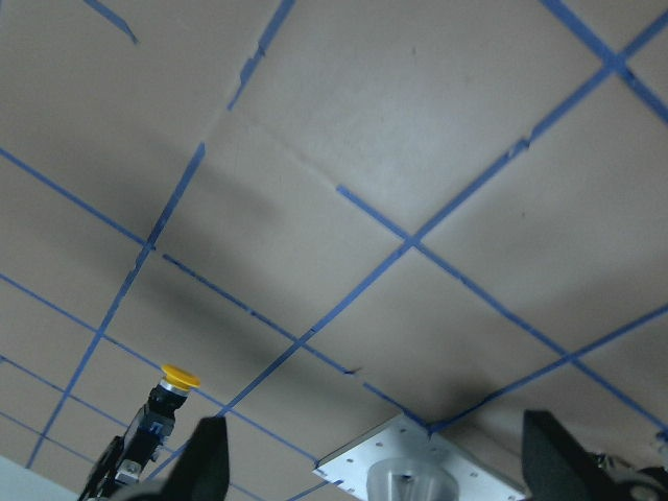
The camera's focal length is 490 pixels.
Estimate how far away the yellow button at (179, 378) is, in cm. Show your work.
Real size ≈ 4.3 cm
Edge pixels: (162, 370), (196, 386)
Size in the image = √((196 − 162)² + (386 − 370)²) = 38 px
Distance from the camera = focal length × real size / size in the image = 490 × 4.3 / 38 = 55.4 cm
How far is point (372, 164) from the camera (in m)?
0.488
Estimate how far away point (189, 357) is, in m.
0.754
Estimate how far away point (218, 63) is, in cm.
45.9
